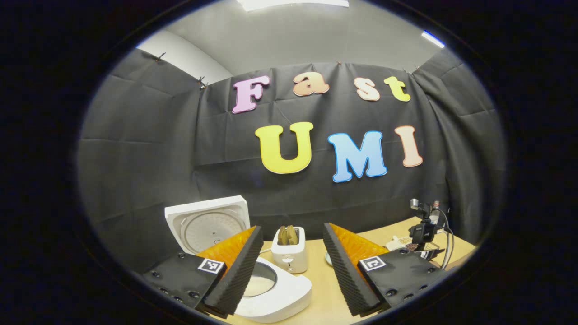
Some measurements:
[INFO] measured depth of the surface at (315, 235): 81.5 cm
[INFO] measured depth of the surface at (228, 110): 92.4 cm
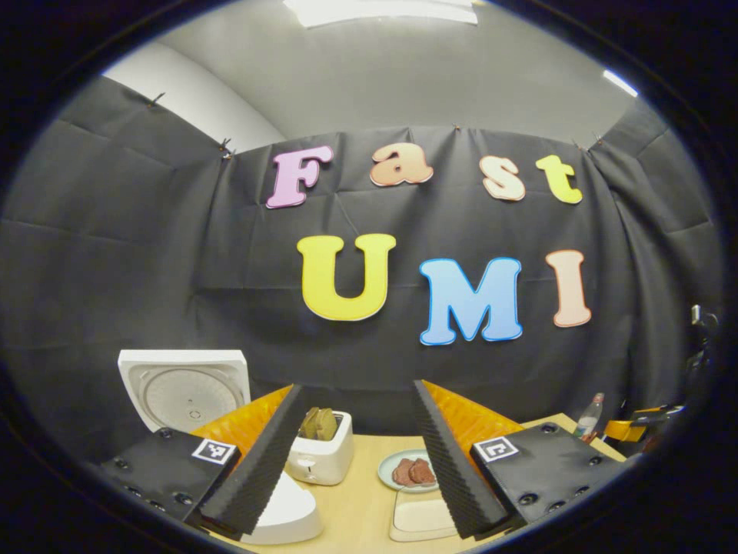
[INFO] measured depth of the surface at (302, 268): 87.5 cm
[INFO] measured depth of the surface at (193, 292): 87.7 cm
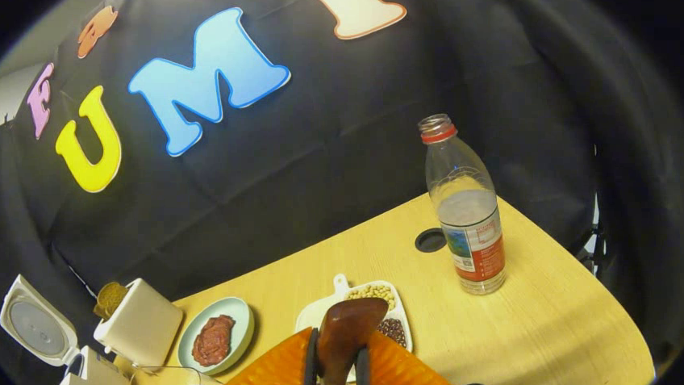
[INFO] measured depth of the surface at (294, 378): 8.1 cm
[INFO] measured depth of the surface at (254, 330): 36.3 cm
